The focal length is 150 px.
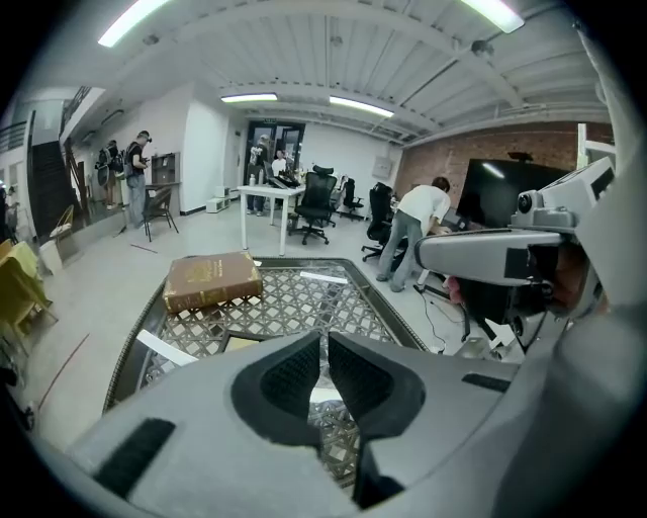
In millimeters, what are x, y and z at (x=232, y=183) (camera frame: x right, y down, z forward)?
(-2760, -2216, 3940)

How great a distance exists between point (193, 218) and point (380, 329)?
3.608 m

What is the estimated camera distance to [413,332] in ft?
1.048

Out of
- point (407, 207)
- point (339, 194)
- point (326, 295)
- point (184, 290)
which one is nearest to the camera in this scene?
point (184, 290)

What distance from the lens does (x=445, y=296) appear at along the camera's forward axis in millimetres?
1519

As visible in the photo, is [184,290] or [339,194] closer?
[184,290]

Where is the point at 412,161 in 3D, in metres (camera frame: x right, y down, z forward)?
(2.345, -2.522, 3.298)

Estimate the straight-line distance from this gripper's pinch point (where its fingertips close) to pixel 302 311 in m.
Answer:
0.263

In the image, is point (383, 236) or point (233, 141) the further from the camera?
point (233, 141)

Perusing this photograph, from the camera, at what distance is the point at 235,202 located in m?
3.969

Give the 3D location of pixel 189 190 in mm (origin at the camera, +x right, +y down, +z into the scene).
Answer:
(-2811, -1394, 2440)

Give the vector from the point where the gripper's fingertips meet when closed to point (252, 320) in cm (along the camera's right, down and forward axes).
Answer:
(-16.2, 8.3, 18.9)

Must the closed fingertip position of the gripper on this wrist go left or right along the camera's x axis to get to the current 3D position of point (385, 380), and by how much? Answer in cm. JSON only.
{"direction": "right", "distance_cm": 2.2}

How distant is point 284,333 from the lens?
0.953ft

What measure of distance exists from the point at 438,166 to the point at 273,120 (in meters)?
4.695

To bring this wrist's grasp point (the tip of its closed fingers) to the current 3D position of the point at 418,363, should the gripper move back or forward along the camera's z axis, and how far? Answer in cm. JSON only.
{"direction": "back", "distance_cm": 5.0}

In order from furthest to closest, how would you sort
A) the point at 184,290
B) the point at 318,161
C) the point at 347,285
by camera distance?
the point at 318,161 → the point at 347,285 → the point at 184,290

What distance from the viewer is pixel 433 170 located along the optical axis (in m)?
2.532

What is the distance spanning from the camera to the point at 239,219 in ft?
9.129

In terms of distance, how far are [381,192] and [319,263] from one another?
1874 millimetres

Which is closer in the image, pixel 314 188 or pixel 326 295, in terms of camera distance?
pixel 326 295

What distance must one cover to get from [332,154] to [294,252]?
11.923 feet

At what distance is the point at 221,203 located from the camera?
3.110 meters

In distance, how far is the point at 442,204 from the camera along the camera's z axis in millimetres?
1193

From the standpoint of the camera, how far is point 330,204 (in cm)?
243.6

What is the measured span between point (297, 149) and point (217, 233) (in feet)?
11.719

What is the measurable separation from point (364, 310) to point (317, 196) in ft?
7.386
